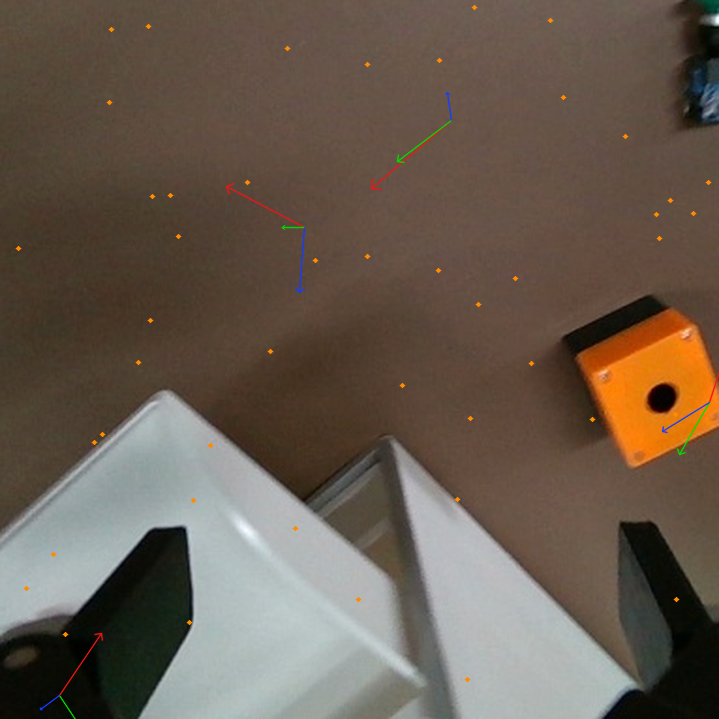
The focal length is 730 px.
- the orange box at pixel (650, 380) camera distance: 457 mm.
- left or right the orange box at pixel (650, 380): Right.
